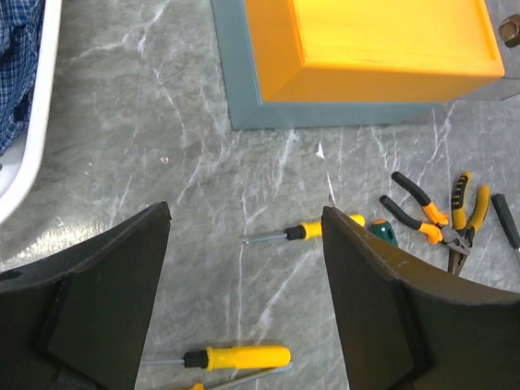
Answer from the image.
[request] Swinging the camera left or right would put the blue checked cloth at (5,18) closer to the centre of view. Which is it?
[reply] left
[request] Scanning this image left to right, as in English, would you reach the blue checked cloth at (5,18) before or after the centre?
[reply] before
